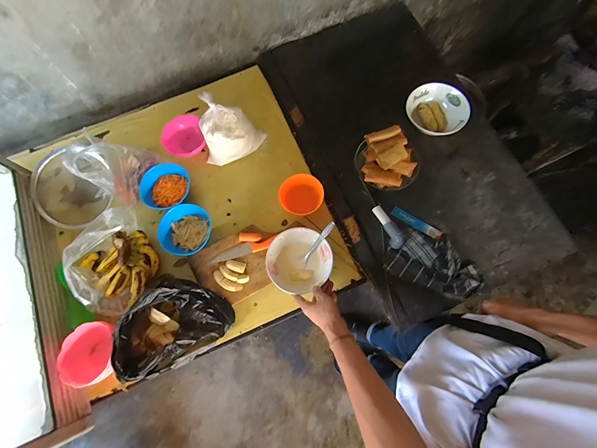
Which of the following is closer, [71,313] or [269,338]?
[71,313]

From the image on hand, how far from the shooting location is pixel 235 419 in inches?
53.74

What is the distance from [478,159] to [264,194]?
2.001ft

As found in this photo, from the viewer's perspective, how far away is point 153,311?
62.6cm

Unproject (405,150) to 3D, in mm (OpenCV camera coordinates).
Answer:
(273, -188, 715)

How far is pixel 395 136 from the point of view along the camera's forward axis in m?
0.708

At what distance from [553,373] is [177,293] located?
2.100ft

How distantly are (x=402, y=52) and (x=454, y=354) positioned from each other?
103.4 centimetres

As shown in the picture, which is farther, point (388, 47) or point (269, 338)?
point (269, 338)

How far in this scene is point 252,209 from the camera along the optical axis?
0.800 m

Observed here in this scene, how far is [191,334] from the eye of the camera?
635mm

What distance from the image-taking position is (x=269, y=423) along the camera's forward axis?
133.1 centimetres

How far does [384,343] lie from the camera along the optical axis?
3.719 feet

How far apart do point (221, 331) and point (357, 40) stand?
1.040 metres

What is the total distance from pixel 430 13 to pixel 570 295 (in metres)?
1.677

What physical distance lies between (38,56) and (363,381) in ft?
3.599

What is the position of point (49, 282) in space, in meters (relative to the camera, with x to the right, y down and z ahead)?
(-0.638, 0.151, 0.722)

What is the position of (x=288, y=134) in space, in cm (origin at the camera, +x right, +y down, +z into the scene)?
(-3.2, -27.6, 87.4)

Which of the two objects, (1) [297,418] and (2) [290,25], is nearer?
(2) [290,25]

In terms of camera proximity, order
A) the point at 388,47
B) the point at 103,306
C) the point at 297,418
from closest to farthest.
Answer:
the point at 103,306 → the point at 388,47 → the point at 297,418

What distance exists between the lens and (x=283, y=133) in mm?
877

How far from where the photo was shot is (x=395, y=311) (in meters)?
0.681

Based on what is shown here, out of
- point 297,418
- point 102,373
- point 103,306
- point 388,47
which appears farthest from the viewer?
point 297,418
